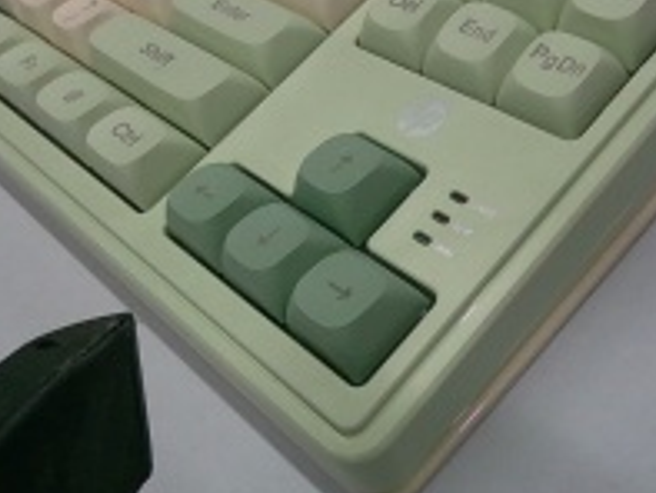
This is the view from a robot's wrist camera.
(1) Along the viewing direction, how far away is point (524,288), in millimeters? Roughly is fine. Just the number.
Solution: 115
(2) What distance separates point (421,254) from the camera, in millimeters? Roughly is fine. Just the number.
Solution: 122
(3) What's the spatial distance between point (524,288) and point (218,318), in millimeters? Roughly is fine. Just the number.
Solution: 53
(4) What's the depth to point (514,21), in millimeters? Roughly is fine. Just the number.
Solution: 135
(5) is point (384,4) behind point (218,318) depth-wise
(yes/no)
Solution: Yes.
